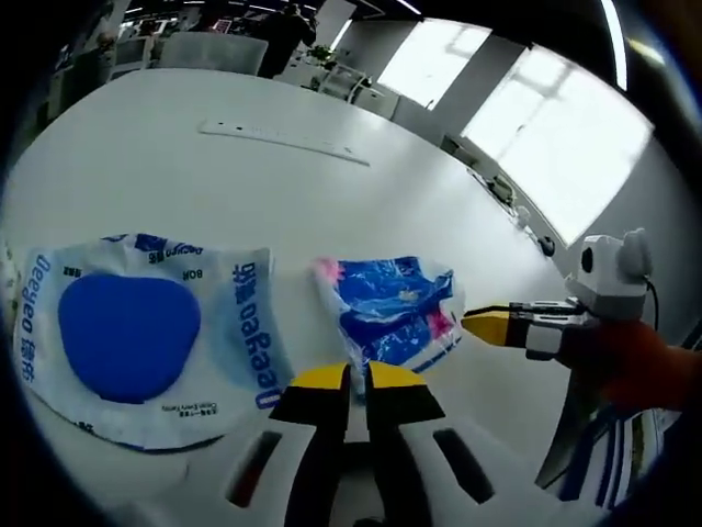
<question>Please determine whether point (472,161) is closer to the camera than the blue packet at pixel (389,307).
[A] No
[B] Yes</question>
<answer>[A]</answer>
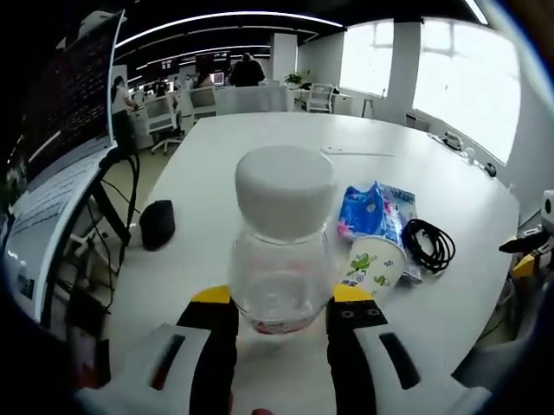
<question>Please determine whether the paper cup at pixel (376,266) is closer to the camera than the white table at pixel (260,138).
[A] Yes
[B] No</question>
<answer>[A]</answer>
